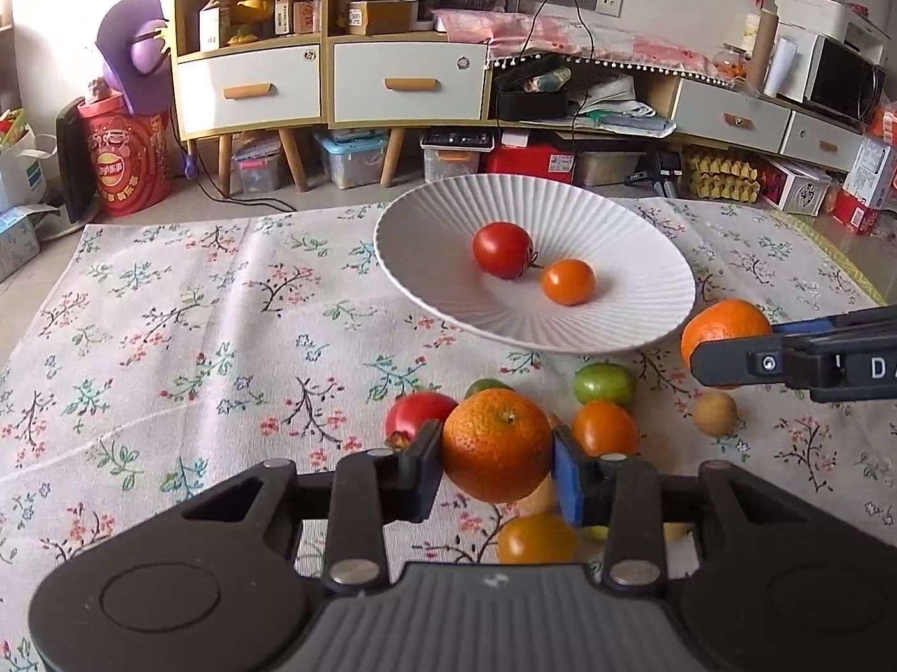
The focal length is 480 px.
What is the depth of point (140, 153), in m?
0.941
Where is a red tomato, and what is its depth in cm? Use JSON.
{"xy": [501, 246], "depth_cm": 30.9}
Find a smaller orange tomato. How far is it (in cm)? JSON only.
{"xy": [568, 281], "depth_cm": 29.9}
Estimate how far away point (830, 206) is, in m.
1.500
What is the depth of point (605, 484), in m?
0.098
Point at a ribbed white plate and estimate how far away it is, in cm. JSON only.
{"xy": [643, 295], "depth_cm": 30.4}
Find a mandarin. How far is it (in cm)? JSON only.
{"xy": [497, 439], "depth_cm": 12.8}
